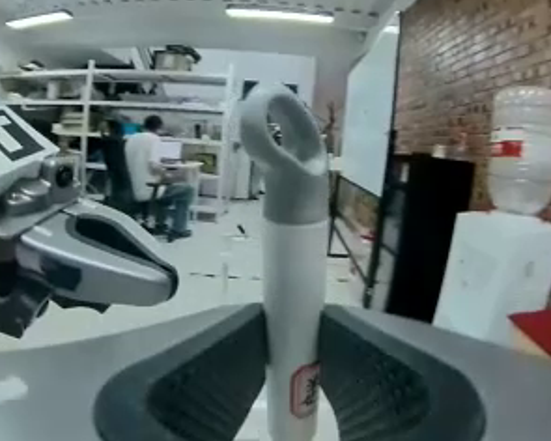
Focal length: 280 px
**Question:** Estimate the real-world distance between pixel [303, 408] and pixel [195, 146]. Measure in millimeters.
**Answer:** Approximately 3613 mm.

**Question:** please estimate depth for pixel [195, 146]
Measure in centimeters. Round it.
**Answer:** Approximately 343 cm.

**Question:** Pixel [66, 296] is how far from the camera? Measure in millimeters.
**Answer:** Approximately 165 mm.

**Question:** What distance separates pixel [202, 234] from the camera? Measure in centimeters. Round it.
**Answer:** Approximately 295 cm.

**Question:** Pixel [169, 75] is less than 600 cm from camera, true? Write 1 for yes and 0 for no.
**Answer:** 1

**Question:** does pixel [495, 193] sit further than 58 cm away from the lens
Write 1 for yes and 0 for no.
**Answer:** 1

